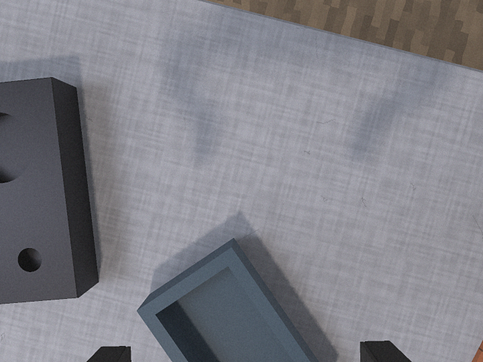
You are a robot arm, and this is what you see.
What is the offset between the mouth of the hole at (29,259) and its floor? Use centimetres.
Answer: 0.6 cm
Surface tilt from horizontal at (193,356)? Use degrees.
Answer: 90 deg
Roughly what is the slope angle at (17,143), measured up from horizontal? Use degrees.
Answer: 0 deg
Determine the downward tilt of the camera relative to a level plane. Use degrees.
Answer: 87 deg
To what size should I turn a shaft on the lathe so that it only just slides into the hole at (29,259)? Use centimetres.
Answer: 1.2 cm
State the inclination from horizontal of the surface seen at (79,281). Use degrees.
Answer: 88 deg
